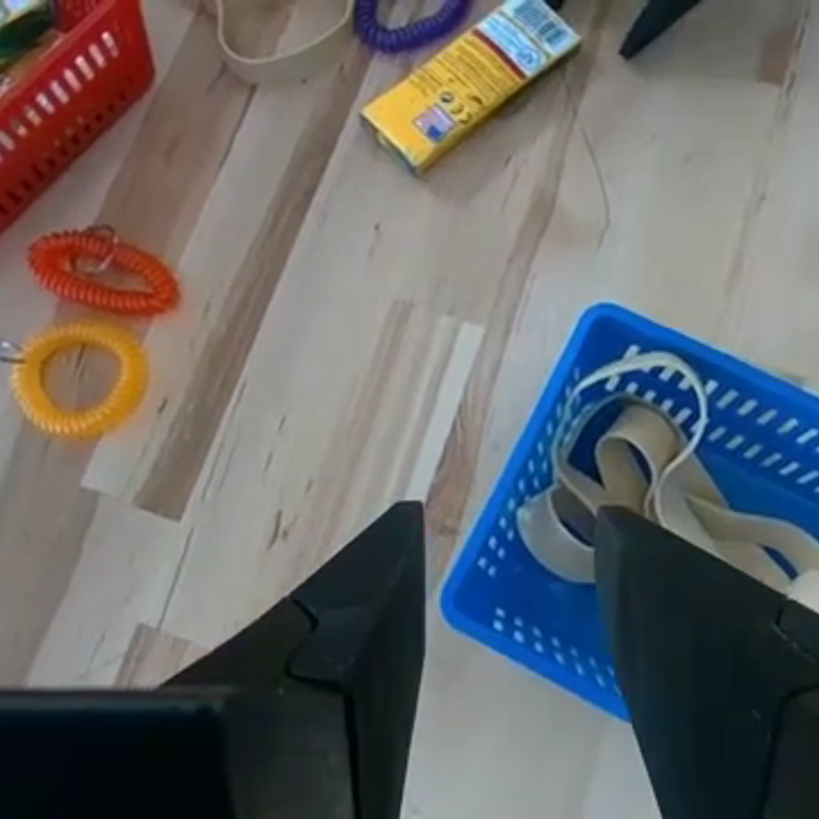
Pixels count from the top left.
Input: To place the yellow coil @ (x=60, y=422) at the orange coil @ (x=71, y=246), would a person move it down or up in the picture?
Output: up
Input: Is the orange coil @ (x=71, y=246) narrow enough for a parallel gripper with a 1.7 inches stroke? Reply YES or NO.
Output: YES
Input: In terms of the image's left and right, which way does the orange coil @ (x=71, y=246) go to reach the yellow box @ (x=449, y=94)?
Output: right
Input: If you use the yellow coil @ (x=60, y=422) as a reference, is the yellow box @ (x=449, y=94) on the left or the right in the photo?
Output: right
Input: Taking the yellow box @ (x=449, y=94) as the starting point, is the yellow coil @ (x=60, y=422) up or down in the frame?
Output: down
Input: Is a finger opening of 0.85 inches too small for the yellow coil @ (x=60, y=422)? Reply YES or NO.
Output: YES
